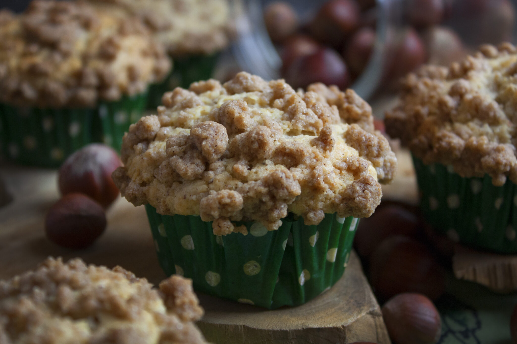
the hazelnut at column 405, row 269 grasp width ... 18 millimeters.
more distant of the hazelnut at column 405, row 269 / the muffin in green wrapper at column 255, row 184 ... The hazelnut.
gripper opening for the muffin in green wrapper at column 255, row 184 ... 73 millimeters.
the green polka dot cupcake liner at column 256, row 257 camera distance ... 192 millimeters.
